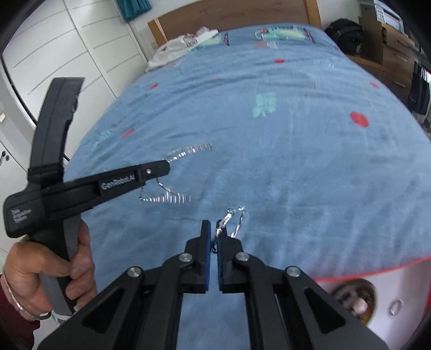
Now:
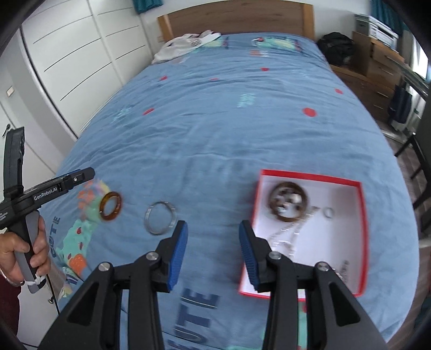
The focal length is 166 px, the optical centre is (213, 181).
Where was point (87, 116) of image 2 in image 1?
[80, 138]
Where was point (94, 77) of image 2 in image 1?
[83, 93]
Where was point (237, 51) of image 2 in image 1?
[240, 46]
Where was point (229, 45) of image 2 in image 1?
[229, 41]
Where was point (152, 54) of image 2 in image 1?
[147, 62]
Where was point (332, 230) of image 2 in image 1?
out of view
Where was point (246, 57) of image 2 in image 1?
[251, 50]
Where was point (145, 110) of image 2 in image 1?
[125, 132]
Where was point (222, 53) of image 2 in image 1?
[223, 50]
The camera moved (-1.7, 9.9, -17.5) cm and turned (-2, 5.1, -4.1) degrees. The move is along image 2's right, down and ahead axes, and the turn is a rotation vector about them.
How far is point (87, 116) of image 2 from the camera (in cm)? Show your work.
Match in image 1: (80, 138)
Lens distortion: too large to triangulate
Depth by eye ≈ 96.7 cm
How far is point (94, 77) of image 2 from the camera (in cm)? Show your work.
Match in image 1: (83, 93)
Lens distortion: too large to triangulate
Depth by eye ≈ 89.9 cm
